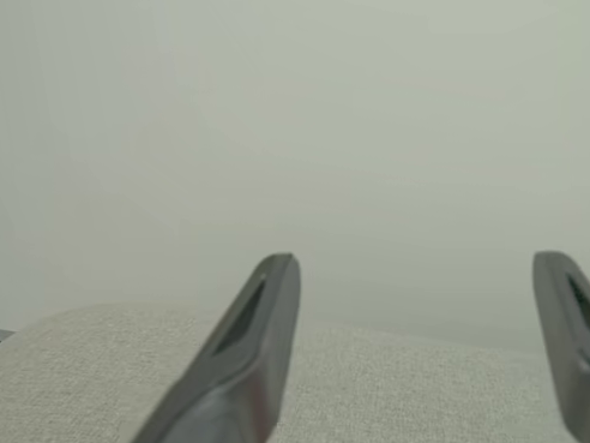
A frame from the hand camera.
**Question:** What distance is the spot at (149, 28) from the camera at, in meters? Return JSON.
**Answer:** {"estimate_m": 0.753}

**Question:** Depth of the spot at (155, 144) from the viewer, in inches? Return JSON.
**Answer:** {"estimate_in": 31.7}

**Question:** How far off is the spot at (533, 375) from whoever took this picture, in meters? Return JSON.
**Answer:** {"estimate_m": 0.428}

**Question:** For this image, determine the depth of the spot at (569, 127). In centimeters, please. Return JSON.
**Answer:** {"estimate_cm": 67.2}

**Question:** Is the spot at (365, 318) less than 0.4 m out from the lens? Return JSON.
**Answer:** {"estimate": false}

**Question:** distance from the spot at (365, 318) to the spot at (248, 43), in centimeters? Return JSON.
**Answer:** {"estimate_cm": 38.9}

